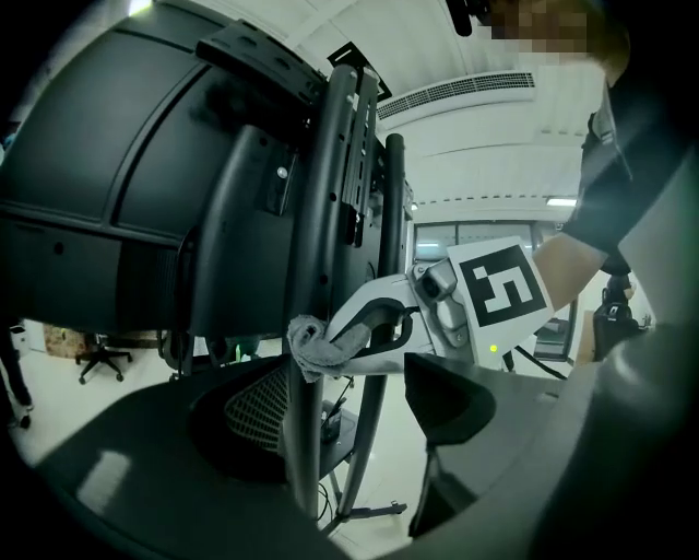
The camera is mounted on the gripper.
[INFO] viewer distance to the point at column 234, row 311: 19 centimeters
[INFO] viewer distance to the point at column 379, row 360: 13 centimeters
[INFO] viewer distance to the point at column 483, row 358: 9 centimeters
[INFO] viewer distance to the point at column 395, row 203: 34 centimeters
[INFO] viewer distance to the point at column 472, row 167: 183 centimeters
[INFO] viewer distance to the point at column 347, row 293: 36 centimeters
